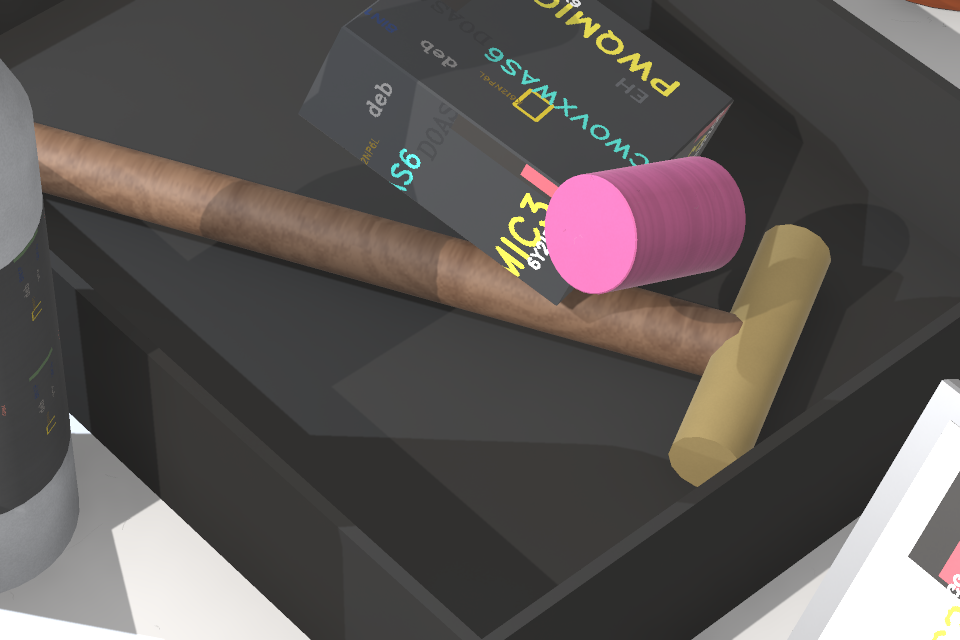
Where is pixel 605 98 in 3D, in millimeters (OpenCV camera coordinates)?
(46, -80, 1199)

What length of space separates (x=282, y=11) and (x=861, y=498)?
333mm

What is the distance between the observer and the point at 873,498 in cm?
98.4

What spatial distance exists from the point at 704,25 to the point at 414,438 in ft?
0.74

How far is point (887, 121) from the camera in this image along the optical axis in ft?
4.02

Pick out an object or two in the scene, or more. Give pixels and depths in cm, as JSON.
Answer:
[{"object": "box", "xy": [505, 111], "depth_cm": 116.9}, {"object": "cylinder", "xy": [644, 224], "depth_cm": 110.1}]

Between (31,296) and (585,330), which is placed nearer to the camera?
(31,296)

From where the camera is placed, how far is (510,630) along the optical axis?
1.02m

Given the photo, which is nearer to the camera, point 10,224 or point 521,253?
point 10,224

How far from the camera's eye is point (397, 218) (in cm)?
124.4

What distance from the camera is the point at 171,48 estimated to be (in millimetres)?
1307

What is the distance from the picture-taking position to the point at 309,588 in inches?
42.96

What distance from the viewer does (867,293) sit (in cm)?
122.0

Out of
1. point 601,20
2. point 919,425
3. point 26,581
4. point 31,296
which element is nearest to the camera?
point 919,425

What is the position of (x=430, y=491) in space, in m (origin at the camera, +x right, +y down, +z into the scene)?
(-0.017, 0.060, 1.153)

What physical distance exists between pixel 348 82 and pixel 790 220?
0.18 m

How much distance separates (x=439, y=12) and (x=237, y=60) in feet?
0.45

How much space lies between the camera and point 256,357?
1.20 meters
